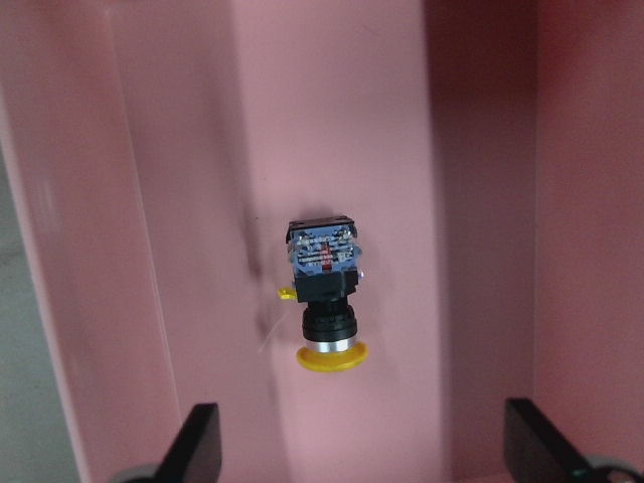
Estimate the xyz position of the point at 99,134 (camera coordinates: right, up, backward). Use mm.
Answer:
(-98, 48, -204)

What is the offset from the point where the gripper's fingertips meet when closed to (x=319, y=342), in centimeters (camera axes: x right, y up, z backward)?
(-1.4, 0.7, -7.8)

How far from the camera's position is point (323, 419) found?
281 mm

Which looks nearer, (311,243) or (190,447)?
(190,447)

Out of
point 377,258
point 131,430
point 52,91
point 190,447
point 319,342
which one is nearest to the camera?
point 190,447

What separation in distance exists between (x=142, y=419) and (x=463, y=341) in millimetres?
182

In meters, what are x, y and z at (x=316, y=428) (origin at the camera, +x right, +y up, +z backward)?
(-0.004, -0.112, -0.282)

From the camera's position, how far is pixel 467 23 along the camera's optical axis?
0.241m

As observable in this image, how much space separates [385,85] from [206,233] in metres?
0.122

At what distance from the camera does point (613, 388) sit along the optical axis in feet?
0.753

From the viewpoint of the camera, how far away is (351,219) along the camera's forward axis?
23.8cm

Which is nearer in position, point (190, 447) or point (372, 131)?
point (190, 447)

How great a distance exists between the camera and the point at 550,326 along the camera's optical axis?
27.2cm

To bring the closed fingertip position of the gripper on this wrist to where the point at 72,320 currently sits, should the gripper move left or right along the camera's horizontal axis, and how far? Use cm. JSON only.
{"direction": "left", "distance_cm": 10.3}

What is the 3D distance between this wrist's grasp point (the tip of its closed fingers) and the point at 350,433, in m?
0.138

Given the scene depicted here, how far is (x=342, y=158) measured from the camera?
24.8 centimetres

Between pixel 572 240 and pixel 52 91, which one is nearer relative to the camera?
pixel 52 91

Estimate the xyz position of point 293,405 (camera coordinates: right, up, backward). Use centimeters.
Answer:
(-1.8, -9.6, -27.7)

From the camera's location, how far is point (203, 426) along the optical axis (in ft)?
0.423

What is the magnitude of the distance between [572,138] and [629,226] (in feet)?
0.178

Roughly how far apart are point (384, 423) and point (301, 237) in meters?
0.137

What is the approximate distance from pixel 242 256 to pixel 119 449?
0.350 ft

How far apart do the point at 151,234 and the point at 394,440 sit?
0.190m

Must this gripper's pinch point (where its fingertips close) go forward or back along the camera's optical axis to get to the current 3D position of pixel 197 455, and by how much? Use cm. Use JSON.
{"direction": "back", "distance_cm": 4.0}

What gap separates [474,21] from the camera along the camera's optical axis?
241 millimetres

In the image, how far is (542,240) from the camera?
268 millimetres

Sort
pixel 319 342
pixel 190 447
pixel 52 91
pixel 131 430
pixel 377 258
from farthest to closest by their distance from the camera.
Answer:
pixel 377 258 → pixel 319 342 → pixel 131 430 → pixel 52 91 → pixel 190 447
